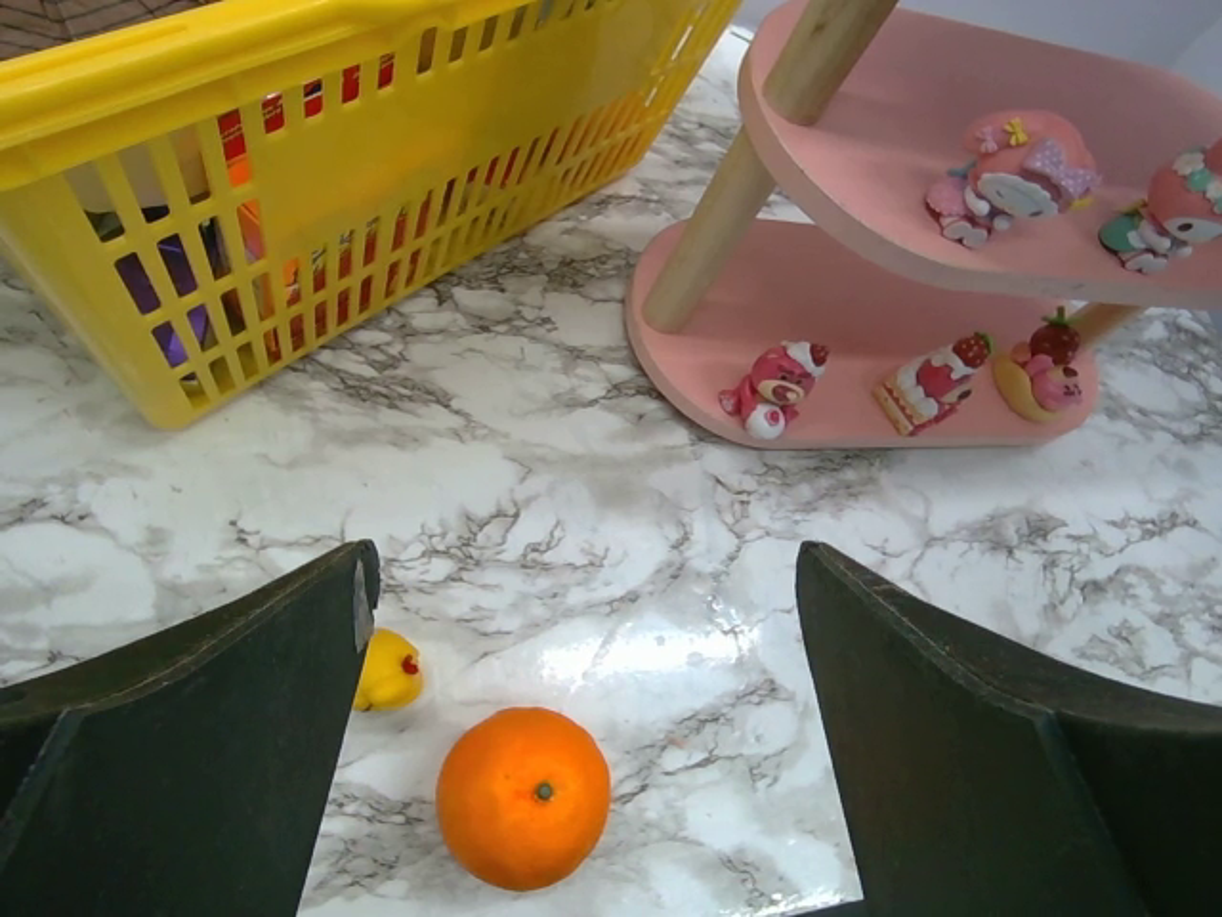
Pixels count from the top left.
[request] Of the two ends of the x-interval covering the small yellow duck toy at (x=392, y=682) and the red toy at (x=783, y=377), which, right or left, is set by the red toy at (x=783, y=377)?
[reply] Right.
[request] With image rows numbered from the top starting at zero, is the row number of the red toy at (x=783, y=377) larger than that of the orange ball?
[reply] No.
[request] If the robot turned its wrist camera as little as possible so that the yellow basket at (x=235, y=176) just slipped out of view, would it turn left or right?
[reply] Right.
[request] After exchanging the two side halves of this picture, would the left half contain the part of the yellow basket at (x=235, y=176)?
[reply] No.
[request] Swinging the camera right or left: which one points it more away from the small yellow duck toy at (x=392, y=682)?
[reply] Right.
[request] If every pixel's x is replaced by image width minus x, does the orange ball then sit to the left or right of the red toy at (x=783, y=377)?
[reply] Right.
